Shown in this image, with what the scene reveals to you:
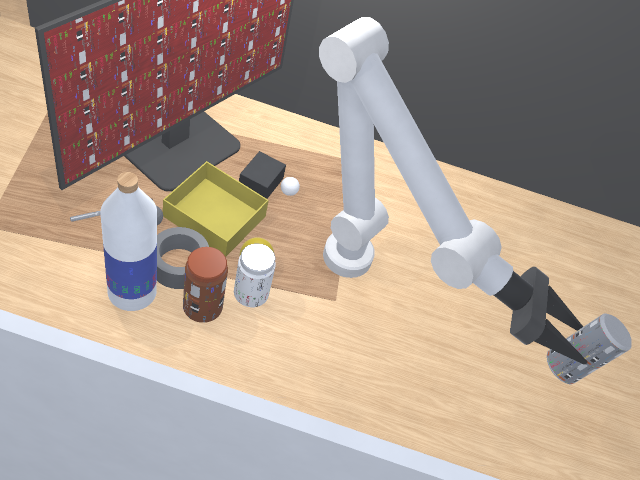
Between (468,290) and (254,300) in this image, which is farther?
(468,290)

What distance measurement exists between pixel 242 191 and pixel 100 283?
33.8cm

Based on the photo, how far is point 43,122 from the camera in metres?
1.565

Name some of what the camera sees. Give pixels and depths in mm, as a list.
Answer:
- jar [254,275]: 1299 mm

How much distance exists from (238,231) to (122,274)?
263 millimetres

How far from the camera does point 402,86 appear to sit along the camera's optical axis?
1.769 metres

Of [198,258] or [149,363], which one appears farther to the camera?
[198,258]

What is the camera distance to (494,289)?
44.65 inches

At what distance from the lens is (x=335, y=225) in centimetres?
138.5

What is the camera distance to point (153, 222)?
1.173 metres

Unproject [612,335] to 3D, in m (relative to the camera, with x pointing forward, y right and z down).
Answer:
(1.124, 0.446, 0.146)

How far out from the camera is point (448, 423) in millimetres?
1311

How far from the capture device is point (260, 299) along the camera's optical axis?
1.361m

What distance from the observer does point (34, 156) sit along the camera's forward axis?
150.5 cm

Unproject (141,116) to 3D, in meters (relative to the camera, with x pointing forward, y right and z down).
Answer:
(1.406, -0.340, -0.236)

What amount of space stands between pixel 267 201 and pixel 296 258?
0.128m

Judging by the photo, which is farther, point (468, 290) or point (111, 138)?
point (468, 290)

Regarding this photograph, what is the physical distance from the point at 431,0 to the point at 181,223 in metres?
0.714
